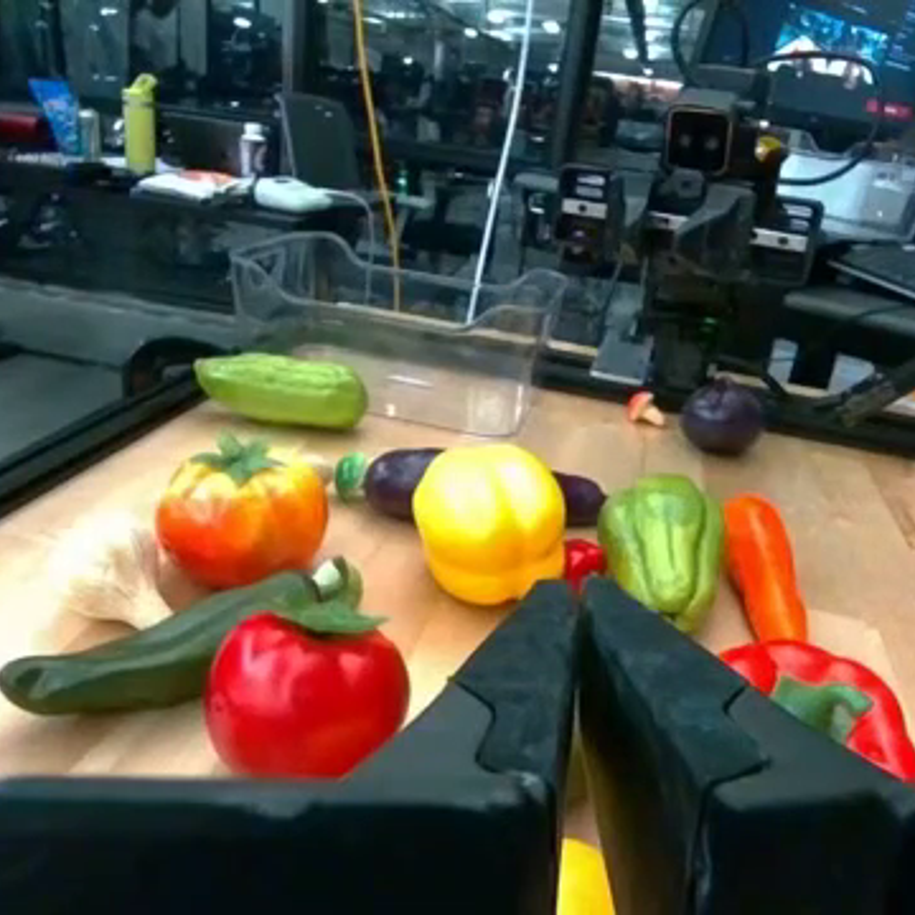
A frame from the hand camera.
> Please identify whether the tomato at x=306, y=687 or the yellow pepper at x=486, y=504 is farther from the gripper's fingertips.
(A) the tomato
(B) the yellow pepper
B
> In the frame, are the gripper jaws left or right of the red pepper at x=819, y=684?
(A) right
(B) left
B
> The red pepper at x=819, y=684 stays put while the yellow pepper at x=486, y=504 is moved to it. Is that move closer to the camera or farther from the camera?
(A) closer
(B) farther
A
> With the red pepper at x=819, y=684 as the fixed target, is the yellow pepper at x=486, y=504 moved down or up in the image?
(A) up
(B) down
B
